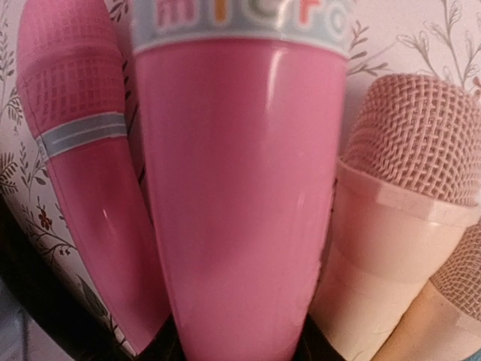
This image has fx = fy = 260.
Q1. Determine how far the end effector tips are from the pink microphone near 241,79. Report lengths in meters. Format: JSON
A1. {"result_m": 0.087}

